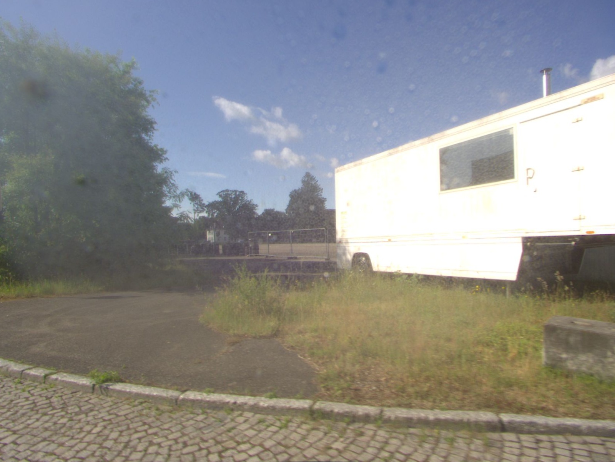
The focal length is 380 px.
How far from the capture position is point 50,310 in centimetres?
769

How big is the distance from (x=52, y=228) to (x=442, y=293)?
1109cm

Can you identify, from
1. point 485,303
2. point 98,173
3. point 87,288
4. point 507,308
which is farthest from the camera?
point 98,173

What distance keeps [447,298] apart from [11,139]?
16.8 meters

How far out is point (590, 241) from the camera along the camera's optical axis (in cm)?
652

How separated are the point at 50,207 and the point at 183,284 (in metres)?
6.00

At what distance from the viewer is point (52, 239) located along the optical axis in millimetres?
11333

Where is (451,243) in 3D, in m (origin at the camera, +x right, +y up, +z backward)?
(3.33, -0.28, -8.61)

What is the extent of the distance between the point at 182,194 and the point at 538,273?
38.6 feet

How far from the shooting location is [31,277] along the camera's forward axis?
11306 millimetres

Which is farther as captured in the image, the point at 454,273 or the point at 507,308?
the point at 454,273

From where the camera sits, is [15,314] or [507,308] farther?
[15,314]

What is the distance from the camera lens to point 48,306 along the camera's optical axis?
8.29 m

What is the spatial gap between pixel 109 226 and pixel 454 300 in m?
10.7

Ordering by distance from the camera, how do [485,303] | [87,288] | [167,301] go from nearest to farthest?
1. [485,303]
2. [167,301]
3. [87,288]

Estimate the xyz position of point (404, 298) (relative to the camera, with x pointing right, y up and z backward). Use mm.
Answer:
(2035, -1353, -7842)

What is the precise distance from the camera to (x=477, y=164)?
34.9 feet

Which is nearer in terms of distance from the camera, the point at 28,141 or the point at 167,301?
the point at 167,301

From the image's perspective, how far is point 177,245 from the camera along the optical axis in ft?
47.0

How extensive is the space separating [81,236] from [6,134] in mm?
4149

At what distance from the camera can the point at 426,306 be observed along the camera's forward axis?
271 inches

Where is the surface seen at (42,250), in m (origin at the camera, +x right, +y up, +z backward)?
(-8.79, -0.64, -12.73)

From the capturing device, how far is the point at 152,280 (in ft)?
39.1
